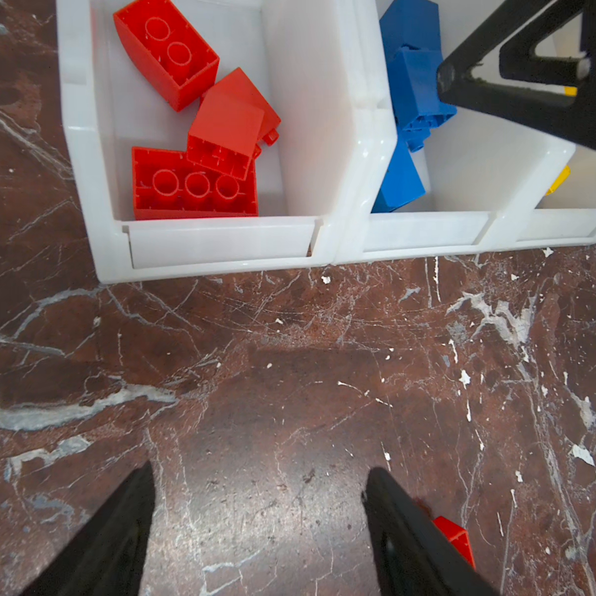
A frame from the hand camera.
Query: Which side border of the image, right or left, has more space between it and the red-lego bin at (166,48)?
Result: Right.
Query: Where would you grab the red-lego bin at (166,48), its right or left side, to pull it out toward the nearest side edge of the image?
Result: Left.
